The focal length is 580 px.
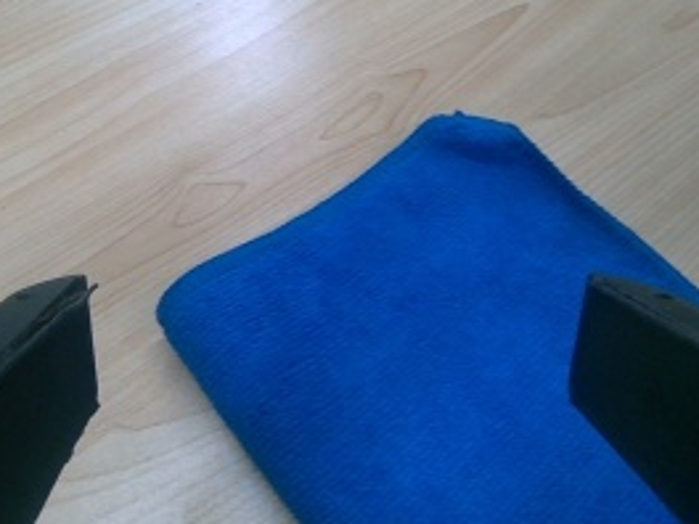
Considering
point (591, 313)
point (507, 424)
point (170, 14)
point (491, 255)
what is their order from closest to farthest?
point (591, 313), point (507, 424), point (491, 255), point (170, 14)

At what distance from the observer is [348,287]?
189mm

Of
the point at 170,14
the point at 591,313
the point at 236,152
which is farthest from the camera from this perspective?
the point at 170,14

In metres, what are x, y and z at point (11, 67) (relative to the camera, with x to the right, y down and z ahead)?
(-0.149, -0.086, 0.237)

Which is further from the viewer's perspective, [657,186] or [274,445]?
[657,186]

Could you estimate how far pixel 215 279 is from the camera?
167 mm

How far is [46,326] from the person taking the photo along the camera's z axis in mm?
74

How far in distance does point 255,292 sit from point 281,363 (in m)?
0.023

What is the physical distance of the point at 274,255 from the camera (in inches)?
7.18

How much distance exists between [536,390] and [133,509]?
123mm

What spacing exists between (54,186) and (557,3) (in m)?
0.245

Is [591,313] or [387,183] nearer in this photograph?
[591,313]

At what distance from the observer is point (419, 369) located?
18.1cm

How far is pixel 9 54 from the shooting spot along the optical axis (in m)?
0.240

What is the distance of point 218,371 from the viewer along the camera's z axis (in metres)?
0.159

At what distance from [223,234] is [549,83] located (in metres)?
0.157

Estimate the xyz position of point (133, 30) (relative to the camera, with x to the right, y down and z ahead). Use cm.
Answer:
(-10.0, -10.7, 25.6)

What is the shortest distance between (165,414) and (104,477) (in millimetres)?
24

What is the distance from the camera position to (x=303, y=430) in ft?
0.524

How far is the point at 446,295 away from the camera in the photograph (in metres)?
0.194

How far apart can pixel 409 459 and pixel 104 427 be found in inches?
3.53

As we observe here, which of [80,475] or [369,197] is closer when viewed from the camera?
[80,475]

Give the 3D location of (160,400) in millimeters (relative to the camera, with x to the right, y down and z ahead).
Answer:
(-58, 42, 169)
